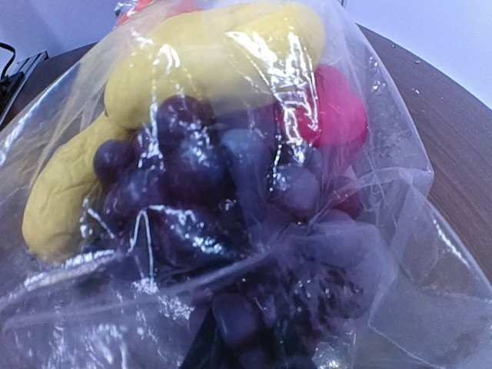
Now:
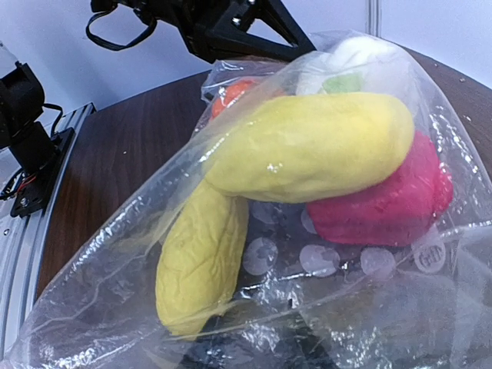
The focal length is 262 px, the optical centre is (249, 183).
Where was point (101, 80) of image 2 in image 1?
[57, 28]
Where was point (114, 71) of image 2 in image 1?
[72, 21]
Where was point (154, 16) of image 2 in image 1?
moved
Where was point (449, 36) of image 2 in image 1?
[411, 22]
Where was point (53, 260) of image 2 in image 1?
out of view
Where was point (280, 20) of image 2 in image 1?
moved
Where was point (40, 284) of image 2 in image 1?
out of view
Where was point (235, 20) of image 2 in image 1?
out of view
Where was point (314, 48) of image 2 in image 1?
out of view
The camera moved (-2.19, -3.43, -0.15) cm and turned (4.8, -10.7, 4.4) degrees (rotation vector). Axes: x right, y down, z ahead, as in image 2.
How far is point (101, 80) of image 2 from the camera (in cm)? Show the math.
Match in image 1: (57, 28)
Lens distortion: too large to triangulate
Depth ~ 45.2 cm
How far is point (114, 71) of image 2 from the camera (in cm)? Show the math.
Match in image 1: (72, 21)
Lens distortion: too large to triangulate
Depth ~ 44.9 cm
